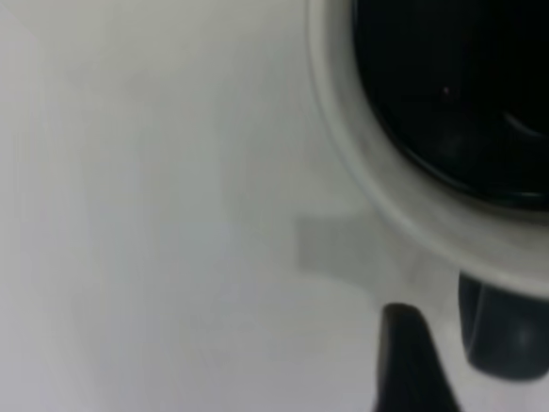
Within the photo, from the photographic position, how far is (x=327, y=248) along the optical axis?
0.707 ft

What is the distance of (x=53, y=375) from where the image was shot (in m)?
0.284

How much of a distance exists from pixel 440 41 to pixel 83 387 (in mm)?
224

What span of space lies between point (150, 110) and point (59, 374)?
145mm

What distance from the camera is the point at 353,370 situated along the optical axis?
0.304ft

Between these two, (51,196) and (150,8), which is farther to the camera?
(51,196)

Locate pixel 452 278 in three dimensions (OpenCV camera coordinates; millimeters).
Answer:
(63, 26, 205)

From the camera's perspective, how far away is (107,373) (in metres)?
0.273

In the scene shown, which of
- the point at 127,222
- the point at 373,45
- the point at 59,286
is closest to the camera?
the point at 373,45

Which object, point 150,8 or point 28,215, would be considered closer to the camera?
point 150,8

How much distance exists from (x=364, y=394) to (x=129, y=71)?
0.543 feet

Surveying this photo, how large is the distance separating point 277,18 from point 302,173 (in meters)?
0.053

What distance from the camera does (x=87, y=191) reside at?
0.789ft

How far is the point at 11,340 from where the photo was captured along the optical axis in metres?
0.284

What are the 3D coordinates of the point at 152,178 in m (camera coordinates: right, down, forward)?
(-0.048, -0.011, 0.229)

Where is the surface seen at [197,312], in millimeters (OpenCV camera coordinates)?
(-33, 45, 245)

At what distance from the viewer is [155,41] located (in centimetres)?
20.8

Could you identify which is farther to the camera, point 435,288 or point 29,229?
point 29,229

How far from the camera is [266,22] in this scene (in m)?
0.194

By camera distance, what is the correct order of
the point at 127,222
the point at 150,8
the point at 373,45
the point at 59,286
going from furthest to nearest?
the point at 59,286, the point at 127,222, the point at 150,8, the point at 373,45

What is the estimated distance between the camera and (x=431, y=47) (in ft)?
0.576

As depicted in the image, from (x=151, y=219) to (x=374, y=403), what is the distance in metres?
0.167

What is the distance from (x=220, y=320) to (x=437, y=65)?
0.133m
